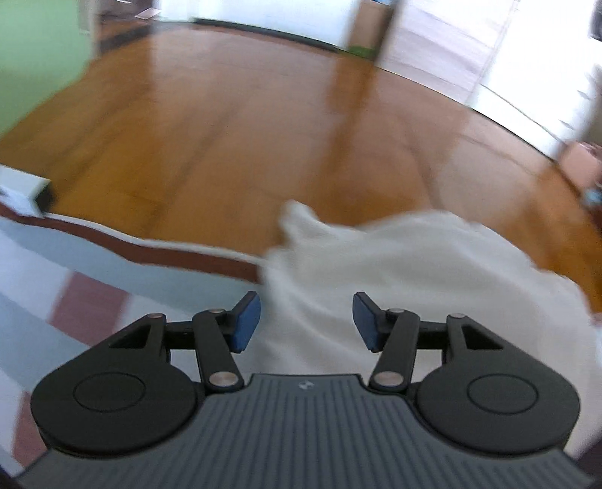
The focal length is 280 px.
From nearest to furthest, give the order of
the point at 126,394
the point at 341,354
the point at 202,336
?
the point at 126,394 → the point at 202,336 → the point at 341,354

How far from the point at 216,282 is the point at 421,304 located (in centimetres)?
16.4

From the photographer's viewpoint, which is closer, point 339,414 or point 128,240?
point 339,414

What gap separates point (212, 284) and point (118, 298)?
0.237 ft

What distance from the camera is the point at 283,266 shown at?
0.21 meters

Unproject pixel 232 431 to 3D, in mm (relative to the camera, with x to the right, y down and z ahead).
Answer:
(-15, 38, 46)

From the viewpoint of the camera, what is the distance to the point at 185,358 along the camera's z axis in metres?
0.15

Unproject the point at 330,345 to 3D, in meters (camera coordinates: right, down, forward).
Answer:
(0.017, 0.067, 0.178)

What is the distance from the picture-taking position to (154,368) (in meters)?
0.06

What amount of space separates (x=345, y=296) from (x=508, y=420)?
0.17m

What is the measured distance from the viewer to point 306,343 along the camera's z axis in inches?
6.95

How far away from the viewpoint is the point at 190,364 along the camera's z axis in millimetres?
148

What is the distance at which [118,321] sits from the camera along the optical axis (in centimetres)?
15.4

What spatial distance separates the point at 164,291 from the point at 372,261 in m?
0.17

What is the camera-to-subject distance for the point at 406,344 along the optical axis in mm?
78

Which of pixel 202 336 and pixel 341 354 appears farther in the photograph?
pixel 341 354

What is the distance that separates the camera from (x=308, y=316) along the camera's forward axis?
0.19 m
